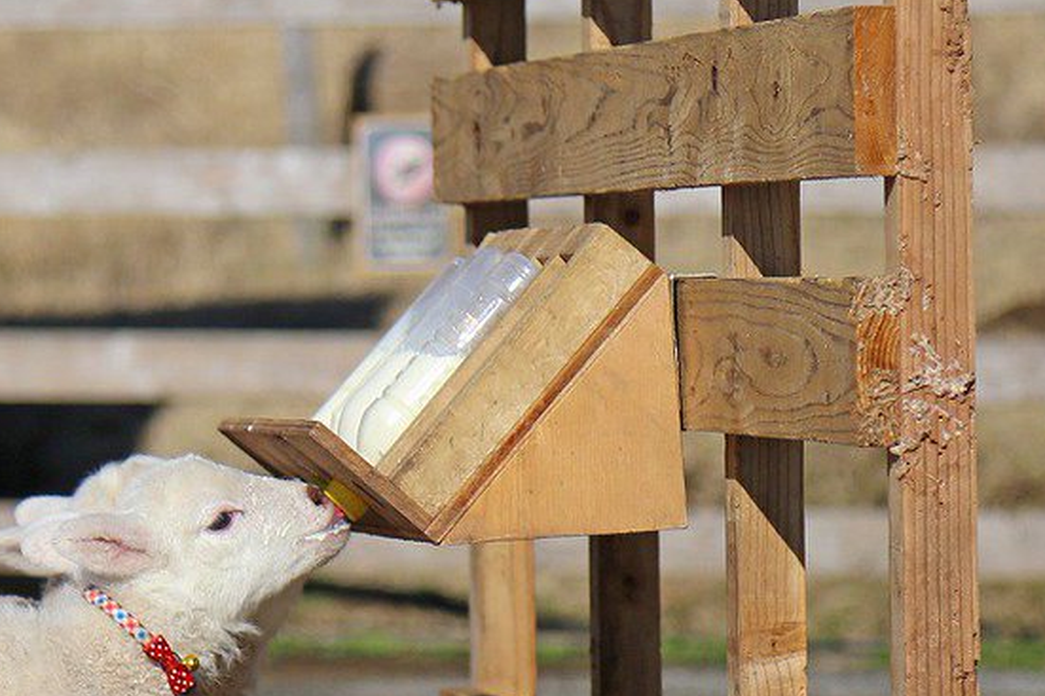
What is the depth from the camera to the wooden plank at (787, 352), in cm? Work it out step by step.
Edges: (678, 362), (899, 362)
Physical span across the view ≈ 34.6 cm
Span in pixels = 899 - 678 = 221 px
Focal length ≈ 6060 px
Depth = focal length · physical span / span in pixels = 6060 · 34.6 / 221 = 948.8 cm
